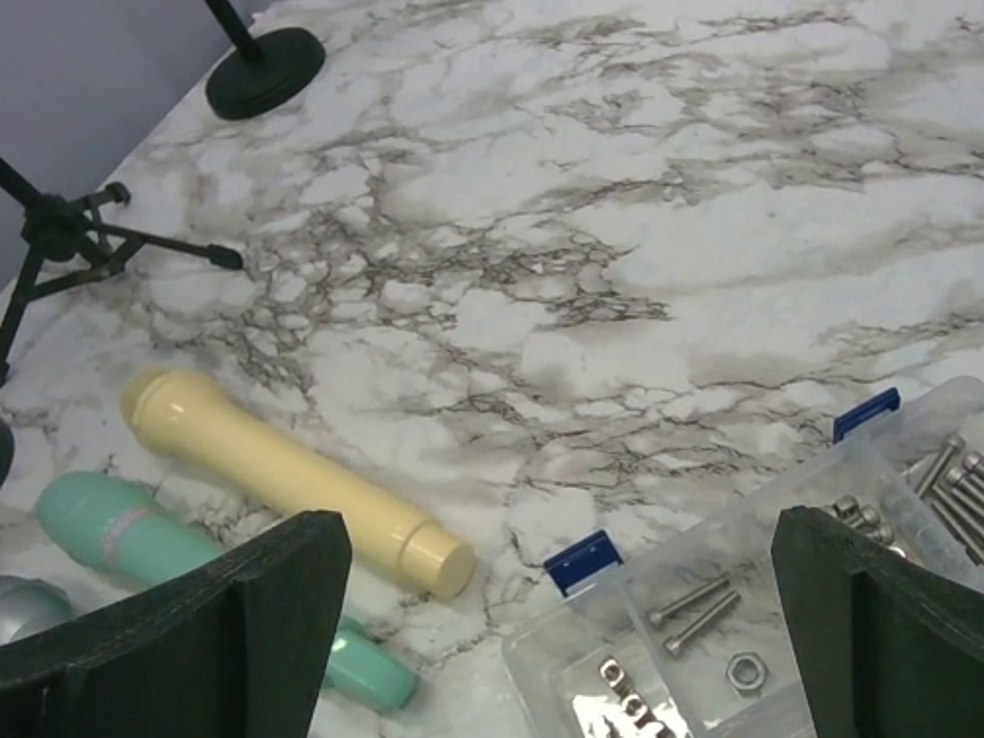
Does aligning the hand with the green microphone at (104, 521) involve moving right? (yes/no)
no
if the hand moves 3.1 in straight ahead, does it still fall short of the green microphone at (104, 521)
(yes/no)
yes
